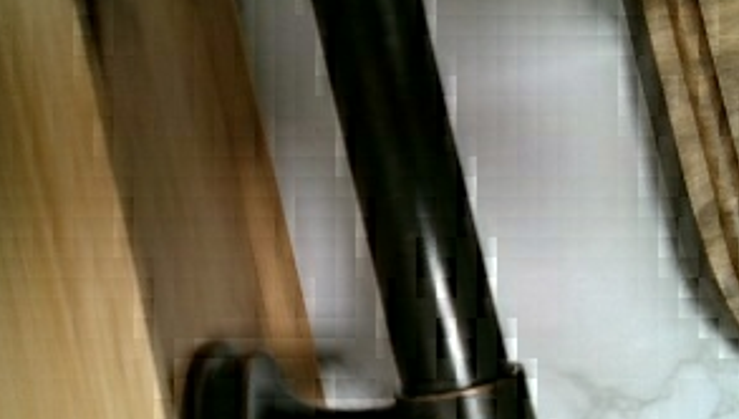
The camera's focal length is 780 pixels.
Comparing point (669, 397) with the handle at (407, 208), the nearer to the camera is the handle at (407, 208).
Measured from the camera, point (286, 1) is 23 cm away.
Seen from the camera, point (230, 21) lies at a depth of 22 cm.
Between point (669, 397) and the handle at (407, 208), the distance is 13 cm.
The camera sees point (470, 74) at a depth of 23 cm.
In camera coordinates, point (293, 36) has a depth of 23 cm.
